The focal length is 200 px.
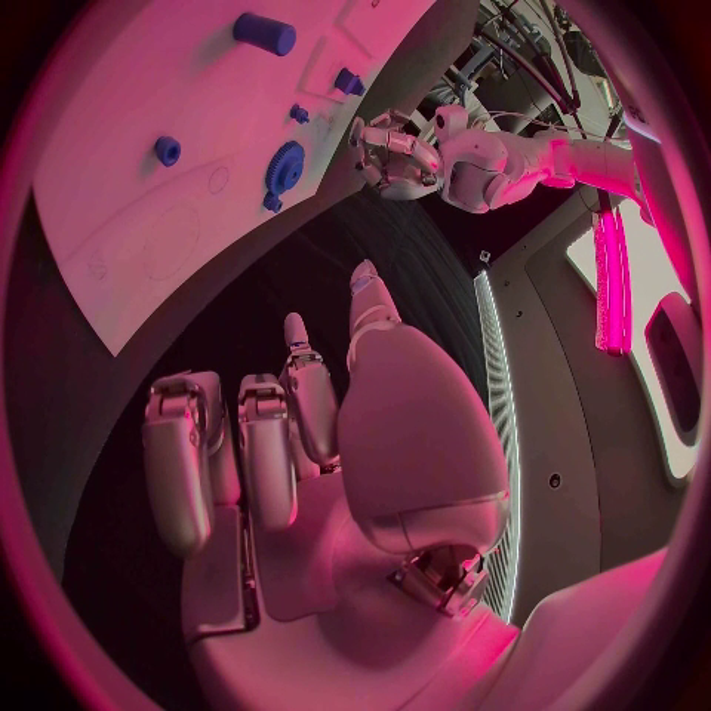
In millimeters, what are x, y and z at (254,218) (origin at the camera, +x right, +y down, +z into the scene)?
(-134, -153, 235)

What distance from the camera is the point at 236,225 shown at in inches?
8.27

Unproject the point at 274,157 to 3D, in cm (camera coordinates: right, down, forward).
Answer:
(-9.1, -19.2, 18.7)

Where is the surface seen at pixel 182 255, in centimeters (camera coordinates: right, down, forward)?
(-17.3, -8.3, 15.3)

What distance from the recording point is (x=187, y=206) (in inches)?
4.96

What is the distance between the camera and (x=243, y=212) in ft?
0.681

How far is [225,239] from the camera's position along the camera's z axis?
207 millimetres

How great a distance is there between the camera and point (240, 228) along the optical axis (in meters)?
0.222

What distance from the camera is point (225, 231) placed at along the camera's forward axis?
0.199 metres

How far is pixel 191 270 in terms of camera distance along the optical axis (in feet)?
0.585

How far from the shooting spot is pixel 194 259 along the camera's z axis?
0.175m

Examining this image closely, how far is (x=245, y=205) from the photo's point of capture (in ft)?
0.663
